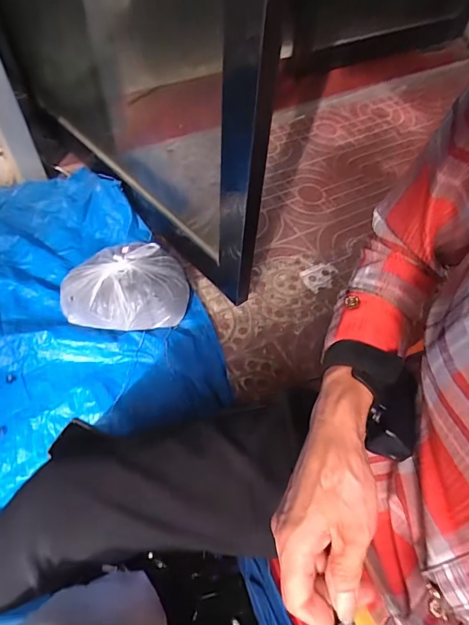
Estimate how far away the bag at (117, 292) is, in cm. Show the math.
Opposite edges: (59, 287), (190, 287)
Real size ≈ 29.0 cm
Size in the image = 190 − 59 = 131 px
Focal length ≈ 390 px
Distance from the camera = focal length × real size / size in the image = 390 × 29.0 / 131 = 86.3 cm
